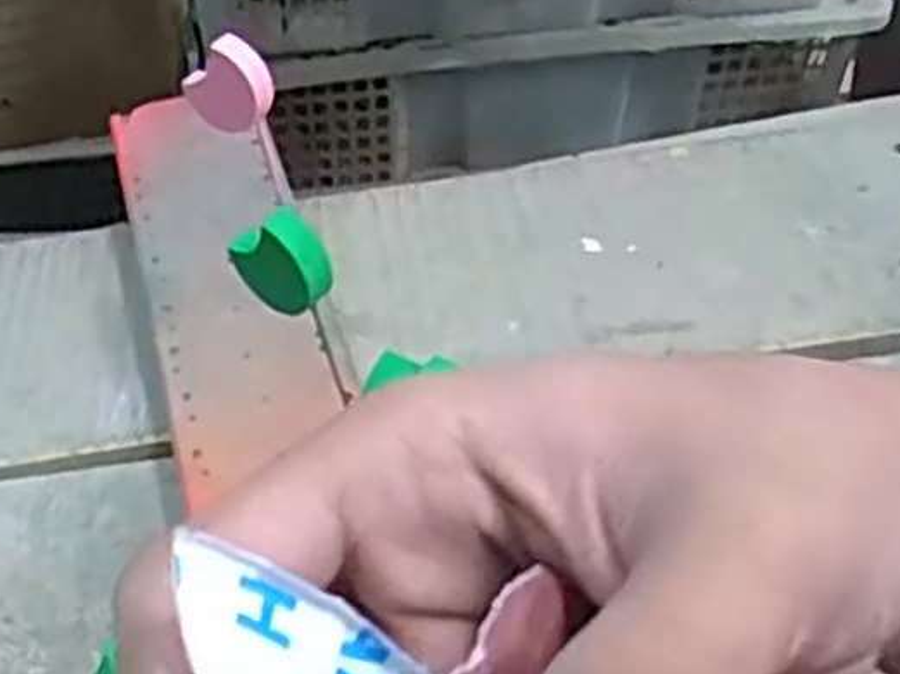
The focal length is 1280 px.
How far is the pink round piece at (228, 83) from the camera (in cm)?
55.7
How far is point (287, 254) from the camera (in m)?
0.451
